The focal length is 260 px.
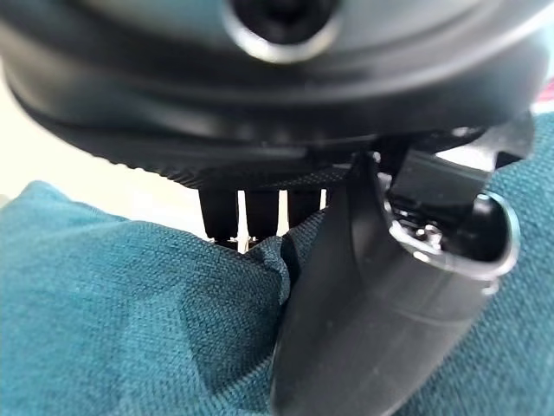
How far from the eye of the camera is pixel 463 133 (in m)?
0.06

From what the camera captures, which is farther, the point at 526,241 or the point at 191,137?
the point at 526,241

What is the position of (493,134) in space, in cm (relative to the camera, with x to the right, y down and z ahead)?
(5.0, -2.0, 6.4)

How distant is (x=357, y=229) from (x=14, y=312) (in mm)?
141

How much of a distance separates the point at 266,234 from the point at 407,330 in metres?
0.09

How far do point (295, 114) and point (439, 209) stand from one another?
4.5cm

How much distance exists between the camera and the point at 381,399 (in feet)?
0.25

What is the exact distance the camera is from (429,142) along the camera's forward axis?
6.4 cm

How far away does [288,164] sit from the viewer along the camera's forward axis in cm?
7.1

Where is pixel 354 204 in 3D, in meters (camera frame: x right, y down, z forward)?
(0.017, -0.004, 0.068)

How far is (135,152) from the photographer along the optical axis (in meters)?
0.06

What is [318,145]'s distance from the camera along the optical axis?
0.06 m

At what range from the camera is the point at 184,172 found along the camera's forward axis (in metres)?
0.07

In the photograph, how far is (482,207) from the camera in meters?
0.07

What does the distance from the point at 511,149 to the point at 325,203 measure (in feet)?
0.21

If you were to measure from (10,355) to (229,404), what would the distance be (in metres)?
0.09

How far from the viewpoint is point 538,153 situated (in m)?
0.09

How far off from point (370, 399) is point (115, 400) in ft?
0.27

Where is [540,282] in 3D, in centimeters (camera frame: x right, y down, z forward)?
(7.2, 1.9, 7.5)

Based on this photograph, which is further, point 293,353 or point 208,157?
point 293,353

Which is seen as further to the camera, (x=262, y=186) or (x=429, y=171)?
(x=262, y=186)
